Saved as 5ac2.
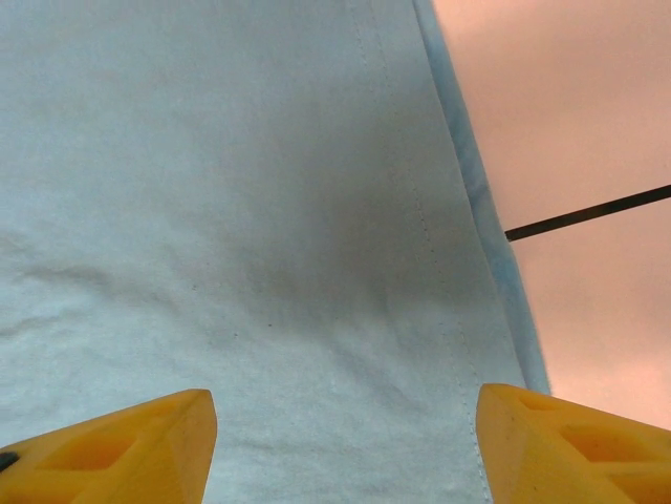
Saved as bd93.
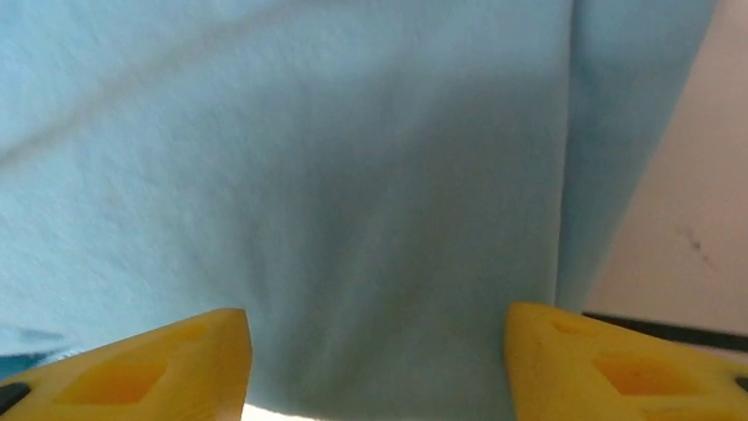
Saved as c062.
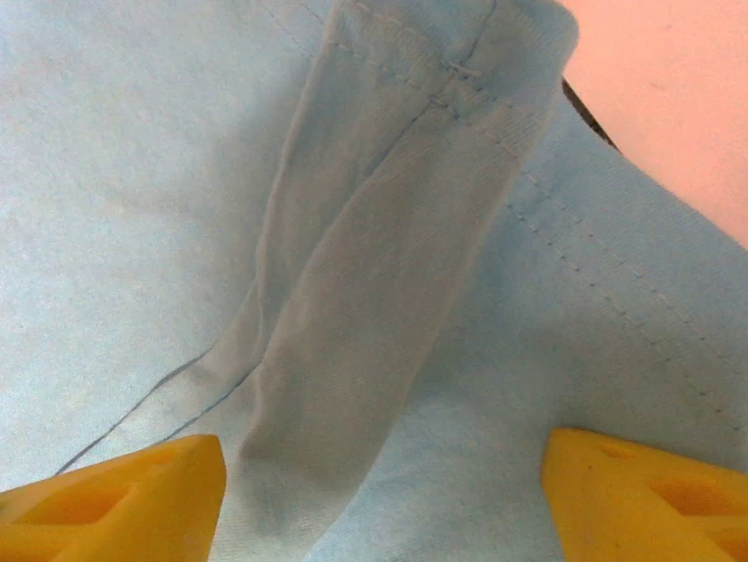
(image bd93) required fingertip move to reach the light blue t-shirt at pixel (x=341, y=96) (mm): 7 left, then 36 up, then 30 forward
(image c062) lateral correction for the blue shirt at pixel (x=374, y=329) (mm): 2 left
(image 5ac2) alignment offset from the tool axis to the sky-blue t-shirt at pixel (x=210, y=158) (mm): 52 left, then 34 up
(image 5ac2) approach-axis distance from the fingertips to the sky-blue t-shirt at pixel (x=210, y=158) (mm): 95
